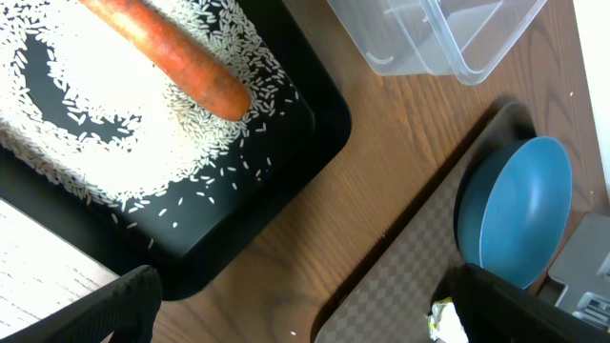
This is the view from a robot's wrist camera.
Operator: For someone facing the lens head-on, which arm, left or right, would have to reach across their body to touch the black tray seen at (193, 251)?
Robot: left
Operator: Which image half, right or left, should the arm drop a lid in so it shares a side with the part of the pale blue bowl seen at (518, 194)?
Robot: right
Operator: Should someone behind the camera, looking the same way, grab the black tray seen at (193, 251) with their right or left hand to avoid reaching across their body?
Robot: left
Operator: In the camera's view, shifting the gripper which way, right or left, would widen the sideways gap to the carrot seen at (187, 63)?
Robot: right
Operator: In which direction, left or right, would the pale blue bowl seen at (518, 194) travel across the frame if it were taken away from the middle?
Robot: right
